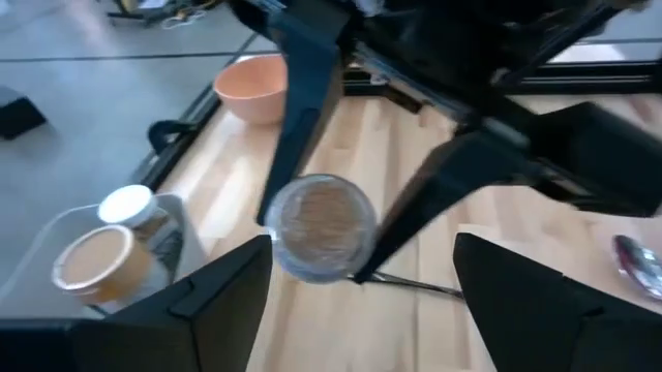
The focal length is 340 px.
Q: Measuring horizontal pixel position from the image's left edge, is the small barcoded jar @ (321,213) farther from that edge than the white-lidded jar @ (109,272)?
A) yes
B) no
A: A)
Q: With the camera looking straight north, which compass direction, east or west, leads from the white-lidded jar @ (109,272) toward the small barcoded jar @ (321,213)?
A) east
B) west
A: A)
Q: If the camera may only move in a straight line, which of the small barcoded jar @ (321,213) or the white-lidded jar @ (109,272) is the longer trip to bump?
A) the small barcoded jar
B) the white-lidded jar
A: B)
Q: Left or right: which direction should I push the white bin @ (33,299) to widen its gap from the photo's centre line?
A) right
B) left
A: B)
